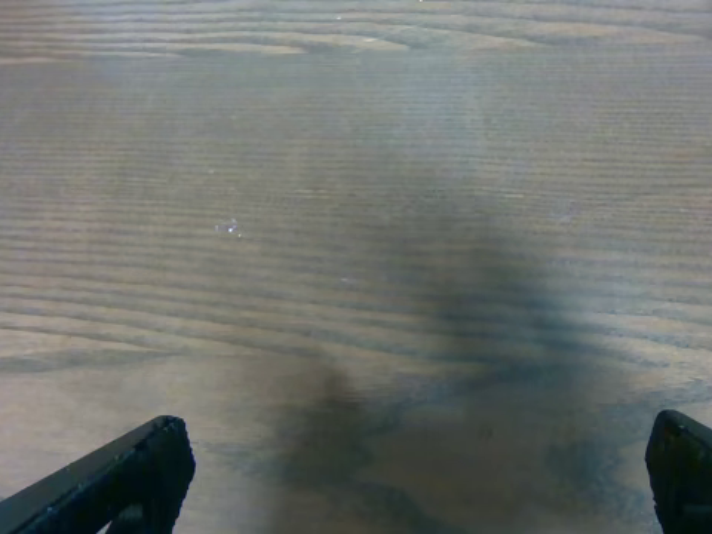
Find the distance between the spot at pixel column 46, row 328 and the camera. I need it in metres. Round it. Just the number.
0.22

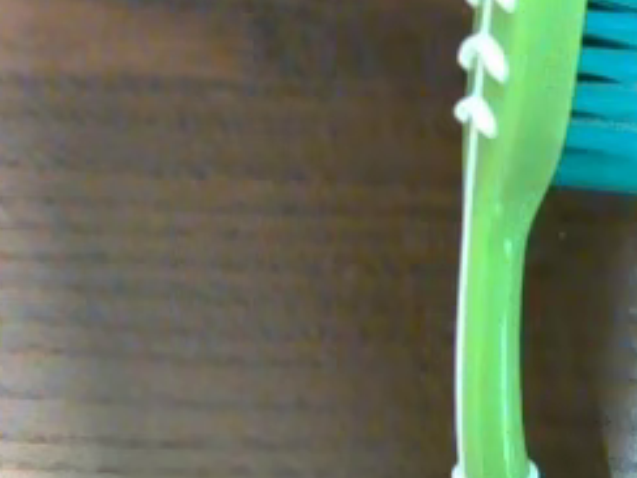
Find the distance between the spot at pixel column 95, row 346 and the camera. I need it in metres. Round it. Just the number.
0.09

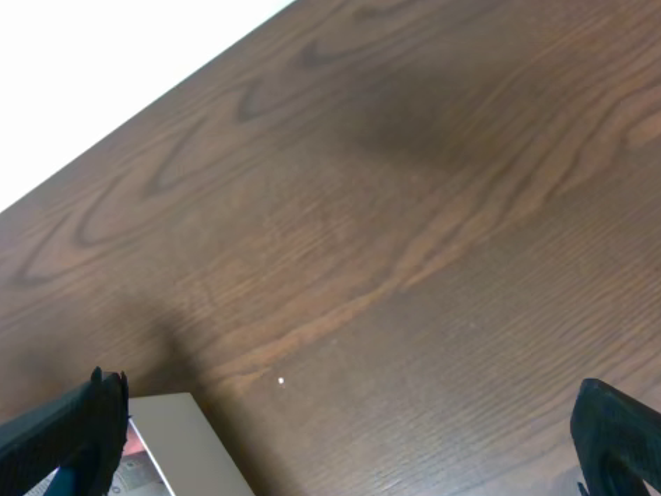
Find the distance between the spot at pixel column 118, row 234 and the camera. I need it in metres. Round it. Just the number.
0.52

